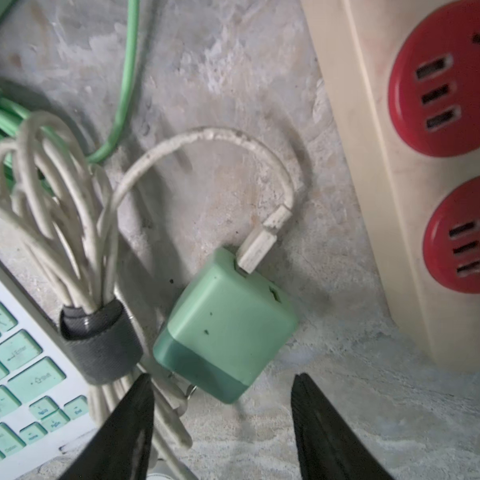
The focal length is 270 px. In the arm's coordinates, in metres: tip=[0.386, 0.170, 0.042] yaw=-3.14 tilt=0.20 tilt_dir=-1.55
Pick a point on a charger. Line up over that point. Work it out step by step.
Charger: pixel (225, 324)
Where the gripper would land: (218, 365)
Offset right in the image ~ 0.003 m
Offset up in the image ~ 0.017 m
Image right, in the arm's axes = (cos(yaw), sin(yaw)) = (cos(-3.14), sin(-3.14)) = (-1.000, -0.002)
Image up, in the arm's axes = (-sin(yaw), cos(yaw)) = (0.002, -1.000)
Move = offset right * image right + offset up * image up = 0.003 * (-1.000, -0.002) + 0.017 * (0.002, -1.000) = (-0.003, -0.017) m
Target = tip + move = (0.386, 0.170) + (-0.003, -0.017) = (0.383, 0.153) m
Length of the move = sqrt((-0.003)**2 + (-0.017)**2) = 0.017 m
Already lined up (within 0.02 m)? 0.017 < 0.02, so yes
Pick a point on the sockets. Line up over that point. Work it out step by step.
Sockets: pixel (462, 79)
Where the gripper would land: (218, 365)
Offset right in the image ~ 0.067 m
Offset up in the image ~ 0.095 m
Image right, in the arm's axes = (cos(yaw), sin(yaw)) = (cos(-3.14), sin(-3.14)) = (-1.000, -0.002)
Image up, in the arm's axes = (-sin(yaw), cos(yaw)) = (0.002, -1.000)
Move = offset right * image right + offset up * image up = 0.067 * (-1.000, -0.002) + 0.095 * (0.002, -1.000) = (-0.067, -0.095) m
Target = tip + move = (0.386, 0.170) + (-0.067, -0.095) = (0.319, 0.075) m
Length of the move = sqrt((-0.067)**2 + (-0.095)**2) = 0.116 m
Already lined up (within 0.02 m)? 0.116 >= 0.02, so no
